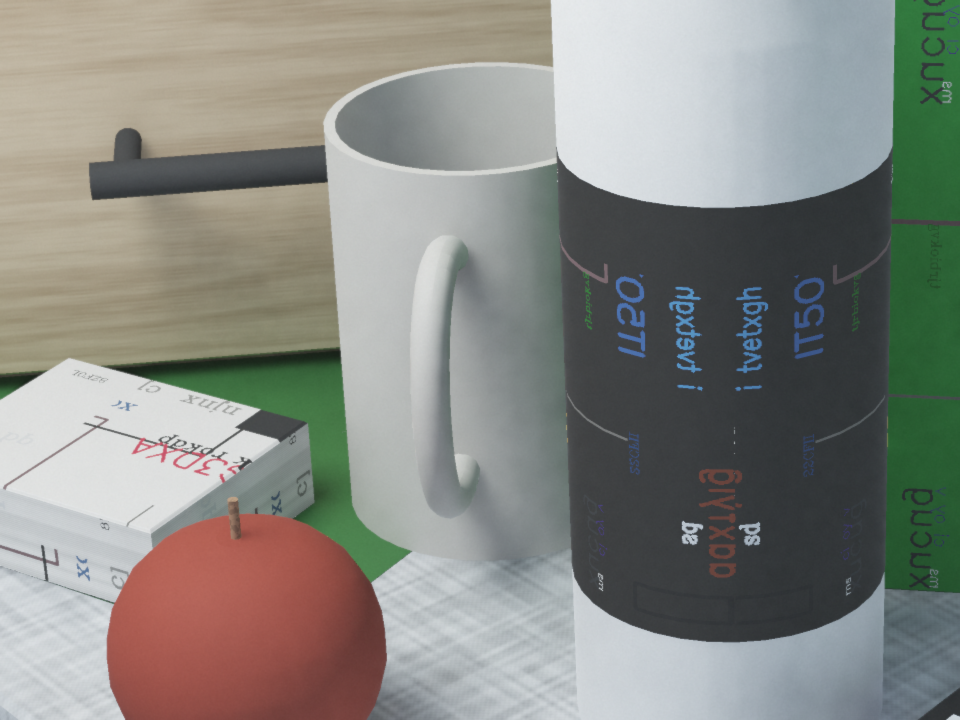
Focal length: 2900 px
* **camera depth of the mug at 456,308 (mm):** 758
* **depth gap the box at 131,471 vs the point at 561,210 (mm):** 130
* **nearest to cam (the point at 661,530|the point at 506,564):** point at 661,530
